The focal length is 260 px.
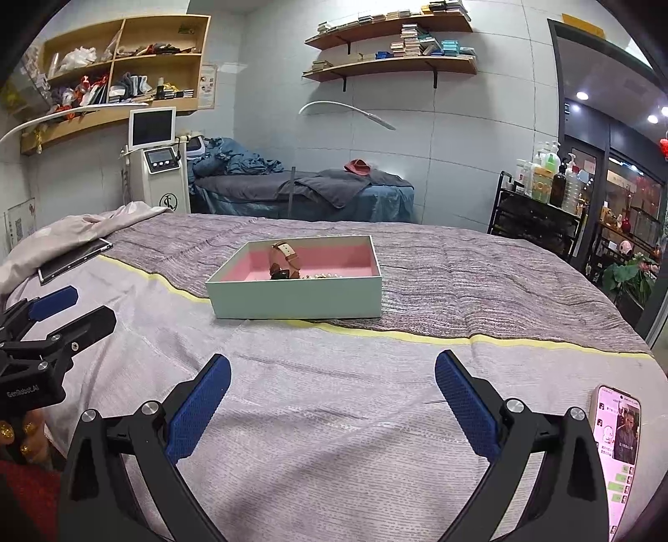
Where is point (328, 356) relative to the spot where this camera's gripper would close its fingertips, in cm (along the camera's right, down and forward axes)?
(-0.6, 3.2, 9.7)

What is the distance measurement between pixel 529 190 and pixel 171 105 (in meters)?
2.100

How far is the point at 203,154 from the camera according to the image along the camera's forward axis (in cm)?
175.2

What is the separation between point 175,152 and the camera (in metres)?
1.264

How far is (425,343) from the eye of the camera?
0.232 metres

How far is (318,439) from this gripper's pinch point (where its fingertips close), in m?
0.071

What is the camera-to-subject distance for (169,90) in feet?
3.781

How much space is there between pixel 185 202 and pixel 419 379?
1714mm

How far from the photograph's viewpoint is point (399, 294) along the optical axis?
1.049 ft

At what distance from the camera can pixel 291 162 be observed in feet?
6.674

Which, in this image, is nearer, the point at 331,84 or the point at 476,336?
the point at 476,336

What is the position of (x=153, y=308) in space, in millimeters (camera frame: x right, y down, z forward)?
(-245, 37, 286)

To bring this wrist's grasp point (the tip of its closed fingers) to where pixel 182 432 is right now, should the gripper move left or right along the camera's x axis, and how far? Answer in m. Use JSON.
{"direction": "left", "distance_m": 0.050}

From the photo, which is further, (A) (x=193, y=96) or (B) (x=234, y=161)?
(B) (x=234, y=161)

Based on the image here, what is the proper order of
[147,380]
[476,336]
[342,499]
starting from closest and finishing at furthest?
[342,499]
[147,380]
[476,336]

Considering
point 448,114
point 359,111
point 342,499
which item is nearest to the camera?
point 342,499

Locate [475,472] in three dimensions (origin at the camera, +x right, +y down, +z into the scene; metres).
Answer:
(0.090, 0.123, 0.110)

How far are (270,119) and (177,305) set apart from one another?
2357 millimetres

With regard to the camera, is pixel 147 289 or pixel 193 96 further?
pixel 193 96

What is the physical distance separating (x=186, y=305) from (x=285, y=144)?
83.67 inches

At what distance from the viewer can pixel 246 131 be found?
7.619 feet

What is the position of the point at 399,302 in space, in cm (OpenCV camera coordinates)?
(8.0, 2.6, 30.6)

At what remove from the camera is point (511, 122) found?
0.895 m

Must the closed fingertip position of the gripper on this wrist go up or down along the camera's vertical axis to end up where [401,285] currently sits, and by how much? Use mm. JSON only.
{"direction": "up", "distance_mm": 31}

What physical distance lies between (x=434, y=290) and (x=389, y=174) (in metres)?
1.119

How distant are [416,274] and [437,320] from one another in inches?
4.69

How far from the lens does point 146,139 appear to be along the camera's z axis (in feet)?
3.731
